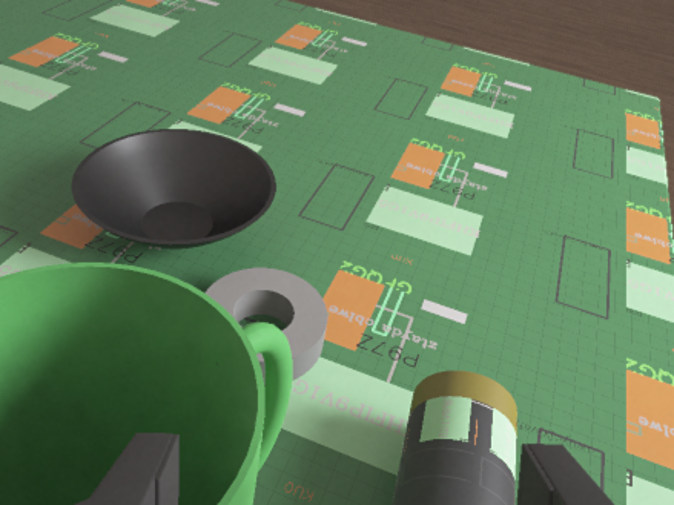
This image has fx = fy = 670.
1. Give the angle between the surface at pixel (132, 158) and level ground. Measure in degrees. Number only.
45
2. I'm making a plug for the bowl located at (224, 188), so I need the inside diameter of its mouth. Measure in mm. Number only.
114
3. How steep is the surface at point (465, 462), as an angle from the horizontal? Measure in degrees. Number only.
3
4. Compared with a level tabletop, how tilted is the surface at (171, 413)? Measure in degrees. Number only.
88
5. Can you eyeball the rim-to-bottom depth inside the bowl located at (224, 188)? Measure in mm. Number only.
33
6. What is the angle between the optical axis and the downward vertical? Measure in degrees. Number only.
50
